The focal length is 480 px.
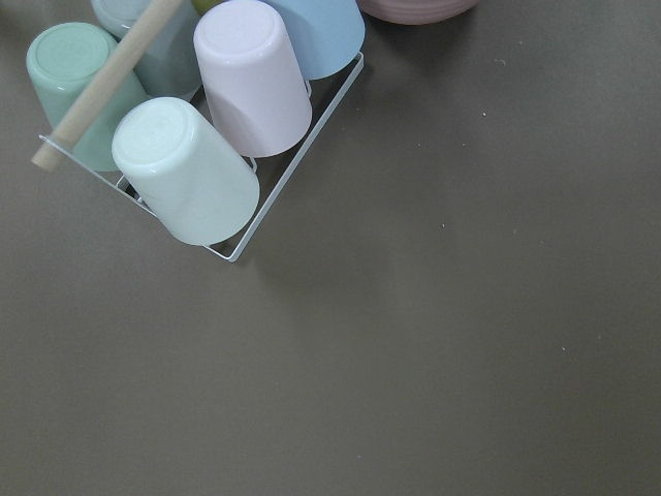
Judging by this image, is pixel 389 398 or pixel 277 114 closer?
pixel 277 114

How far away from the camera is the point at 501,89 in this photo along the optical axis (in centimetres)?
43.8

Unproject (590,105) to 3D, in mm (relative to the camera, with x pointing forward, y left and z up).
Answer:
(427, -231, 129)

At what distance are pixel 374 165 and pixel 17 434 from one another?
0.391m

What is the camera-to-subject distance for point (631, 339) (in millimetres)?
383

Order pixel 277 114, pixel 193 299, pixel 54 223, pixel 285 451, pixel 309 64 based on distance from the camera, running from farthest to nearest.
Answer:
pixel 54 223 → pixel 193 299 → pixel 285 451 → pixel 309 64 → pixel 277 114

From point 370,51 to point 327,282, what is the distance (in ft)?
0.742

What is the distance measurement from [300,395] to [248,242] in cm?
14.0

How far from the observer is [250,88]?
30.2cm

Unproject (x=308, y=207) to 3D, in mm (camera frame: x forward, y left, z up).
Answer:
(432, 20, 39)

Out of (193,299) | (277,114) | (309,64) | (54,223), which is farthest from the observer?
(54,223)

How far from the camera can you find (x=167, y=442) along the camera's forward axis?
0.400 metres

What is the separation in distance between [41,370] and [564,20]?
57.3 centimetres

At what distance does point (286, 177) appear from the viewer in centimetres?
43.6

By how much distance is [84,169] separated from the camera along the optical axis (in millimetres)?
461

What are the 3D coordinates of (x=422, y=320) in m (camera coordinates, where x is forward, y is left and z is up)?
(0.402, -0.077, -0.059)

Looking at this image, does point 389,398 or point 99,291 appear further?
point 99,291

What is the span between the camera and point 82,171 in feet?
1.513

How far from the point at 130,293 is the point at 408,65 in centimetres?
33.1

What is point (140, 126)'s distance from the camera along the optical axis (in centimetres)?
28.4

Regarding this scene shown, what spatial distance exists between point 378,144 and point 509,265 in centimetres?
15.7

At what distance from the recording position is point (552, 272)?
15.74 inches

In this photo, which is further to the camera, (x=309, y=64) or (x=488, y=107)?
(x=488, y=107)
